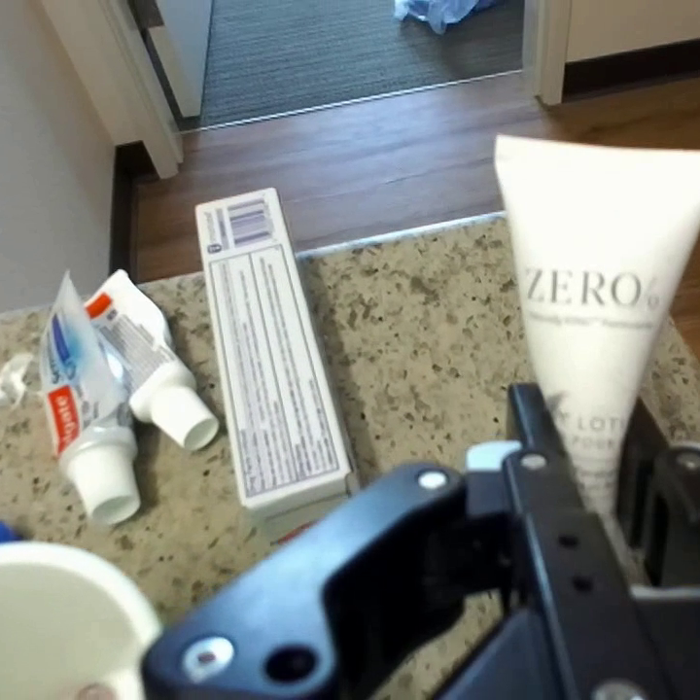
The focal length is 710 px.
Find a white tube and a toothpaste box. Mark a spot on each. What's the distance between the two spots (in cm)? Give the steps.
White tube: at (609, 262), depth ≈ 14.0 cm
Toothpaste box: at (278, 360), depth ≈ 24.4 cm
Difference in the image plane ≈ 9.1 cm
Depth difference = 24.4 - 14.0 = 10.4 cm
Distance = √(difference in the image plane² + depth difference²) = √(9.1² + 10.4²) = 13.8 cm
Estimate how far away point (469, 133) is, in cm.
165.0
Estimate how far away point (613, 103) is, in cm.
173.2
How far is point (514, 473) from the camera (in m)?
0.12
